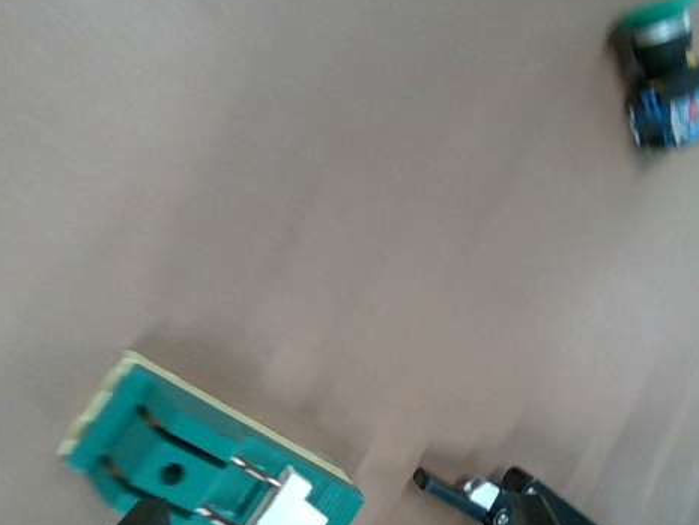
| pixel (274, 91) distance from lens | 252 millimeters |
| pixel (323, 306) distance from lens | 271 millimeters |
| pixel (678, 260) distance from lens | 359 millimeters |
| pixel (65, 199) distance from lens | 227 millimeters |
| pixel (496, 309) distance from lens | 310 millimeters |
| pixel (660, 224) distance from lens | 349 millimeters |
